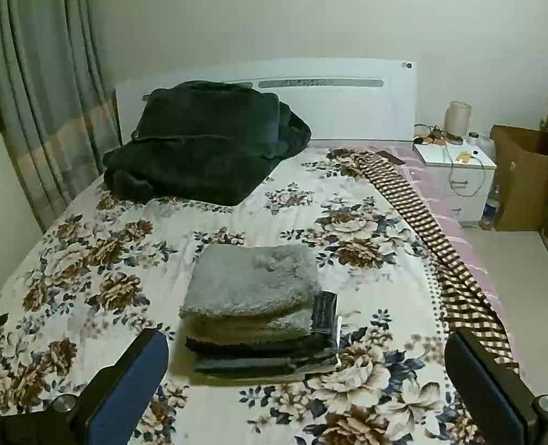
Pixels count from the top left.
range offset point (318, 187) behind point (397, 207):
19 centimeters
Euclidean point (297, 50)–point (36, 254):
173 centimeters
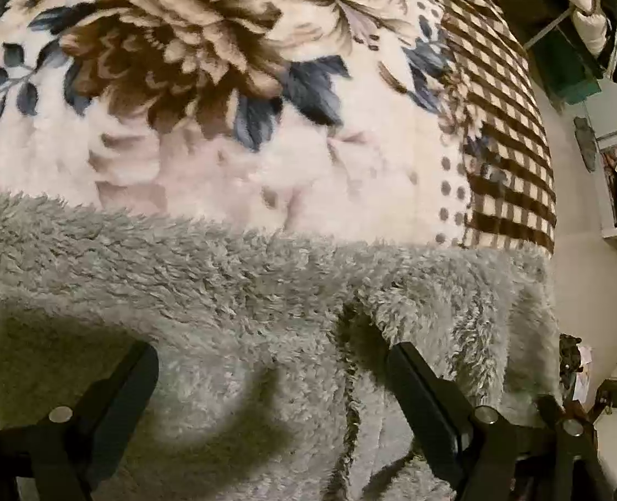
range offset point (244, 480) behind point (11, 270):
4 centimeters
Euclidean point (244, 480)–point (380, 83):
29 centimeters
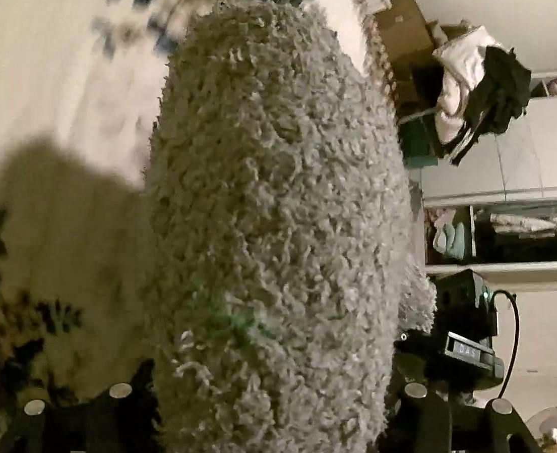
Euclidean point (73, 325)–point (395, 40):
216 centimeters
